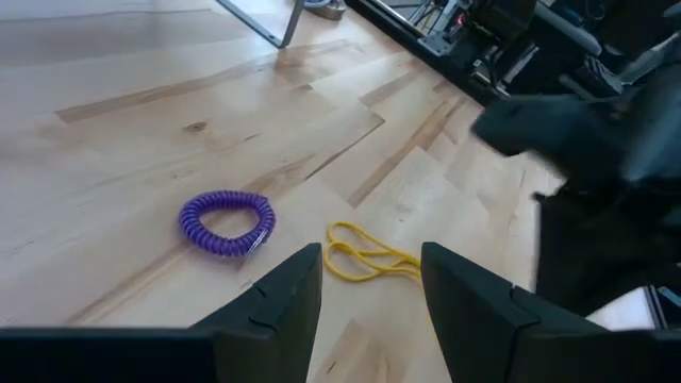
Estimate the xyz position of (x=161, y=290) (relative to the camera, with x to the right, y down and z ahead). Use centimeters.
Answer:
(-9.0, 4.7, 17.0)

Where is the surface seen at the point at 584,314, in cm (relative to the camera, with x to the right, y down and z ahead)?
(13.4, 6.6, 18.9)

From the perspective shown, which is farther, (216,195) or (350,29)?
(350,29)

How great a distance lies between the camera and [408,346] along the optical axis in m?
0.211

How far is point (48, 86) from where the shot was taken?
22.0 cm

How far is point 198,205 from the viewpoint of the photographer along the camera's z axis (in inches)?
7.96

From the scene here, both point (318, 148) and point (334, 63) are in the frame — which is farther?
point (334, 63)

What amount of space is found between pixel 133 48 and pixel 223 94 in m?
0.080

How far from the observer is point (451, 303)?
0.279ft

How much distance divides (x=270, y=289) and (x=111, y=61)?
278 millimetres

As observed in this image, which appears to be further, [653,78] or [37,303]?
[653,78]

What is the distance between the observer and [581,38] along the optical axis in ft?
2.714

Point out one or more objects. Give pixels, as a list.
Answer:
- yellow band (366, 262)
- purple coil band (227, 222)

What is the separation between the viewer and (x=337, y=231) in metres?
0.248

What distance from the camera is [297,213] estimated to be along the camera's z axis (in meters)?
0.243

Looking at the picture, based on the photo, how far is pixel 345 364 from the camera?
18.6cm

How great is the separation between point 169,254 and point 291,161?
12.2cm

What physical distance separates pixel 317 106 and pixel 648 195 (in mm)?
270
